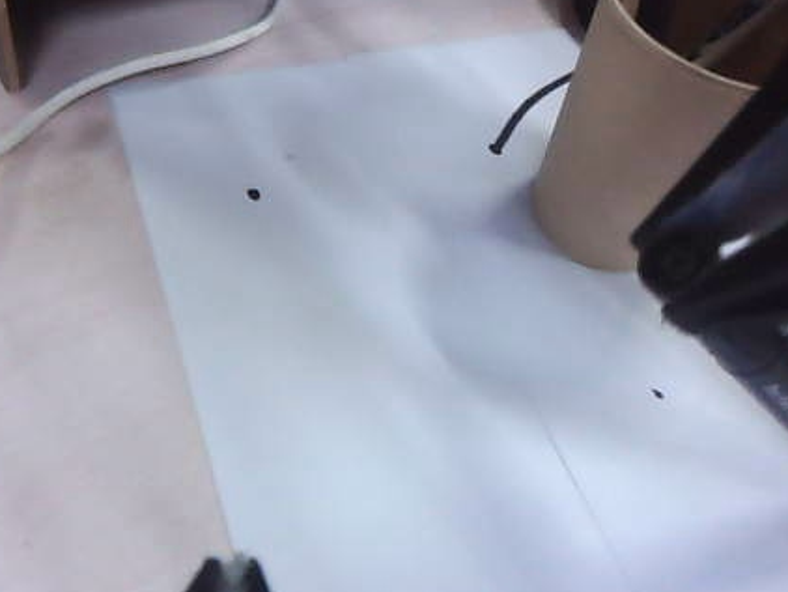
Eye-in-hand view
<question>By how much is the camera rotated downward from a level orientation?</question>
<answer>roughly 54°</answer>
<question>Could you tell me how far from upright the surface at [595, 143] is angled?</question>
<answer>roughly 8°</answer>
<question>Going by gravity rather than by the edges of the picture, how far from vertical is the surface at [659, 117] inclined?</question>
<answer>roughly 9°</answer>
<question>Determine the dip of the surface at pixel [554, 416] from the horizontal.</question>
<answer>roughly 1°</answer>
